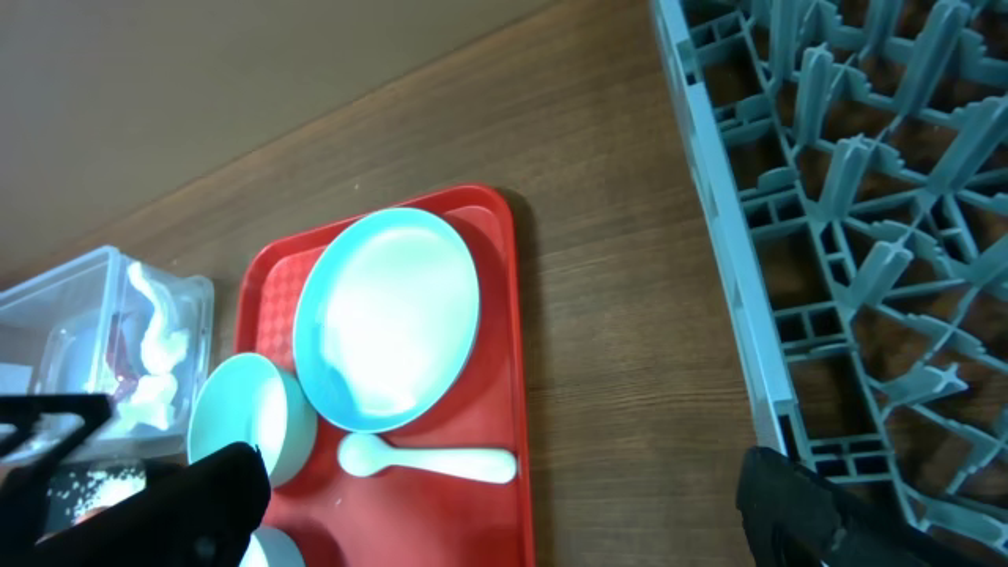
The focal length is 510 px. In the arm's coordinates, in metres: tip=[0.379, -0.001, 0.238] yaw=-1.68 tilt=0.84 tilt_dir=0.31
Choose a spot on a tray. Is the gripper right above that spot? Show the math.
Tray: pixel (407, 517)
Where the gripper would land: (670, 459)
Error right in the picture ≈ -0.189 m
Error up in the picture ≈ -0.041 m
Picture right, in the arm's axes = (cos(yaw), sin(yaw)) = (cos(-1.68), sin(-1.68)) = (-0.109, -0.994)
Picture up, in the arm's axes = (-sin(yaw), cos(yaw)) = (0.994, -0.109)
Move = error right × picture right + error up × picture up = -0.189 × (-0.109, -0.994) + (-0.041) × (0.994, -0.109) = (-0.020, 0.192) m
New position = tip + move = (0.379, -0.001) + (-0.020, 0.192) = (0.359, 0.191) m
Distance to move = √((-0.020)² + 0.192²) = 0.193 m
Lined up (within 0.02 m)? 0.193 ≥ 0.02, so no
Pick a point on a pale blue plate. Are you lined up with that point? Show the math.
Pale blue plate: pixel (386, 320)
Where the gripper would land: (670, 459)
Error right in the picture ≈ -0.219 m
Error up in the picture ≈ 0.110 m
Picture right, in the arm's axes = (cos(yaw), sin(yaw)) = (cos(-1.68), sin(-1.68)) = (-0.109, -0.994)
Picture up, in the arm's axes = (-sin(yaw), cos(yaw)) = (0.994, -0.109)
Move = error right × picture right + error up × picture up = -0.219 × (-0.109, -0.994) + 0.110 × (0.994, -0.109) = (0.133, 0.206) m
New position = tip + move = (0.379, -0.001) + (0.133, 0.206) = (0.512, 0.205) m
Distance to move = √(0.133² + 0.206²) = 0.245 m
Lined up (within 0.02 m)? 0.245 ≥ 0.02, so no
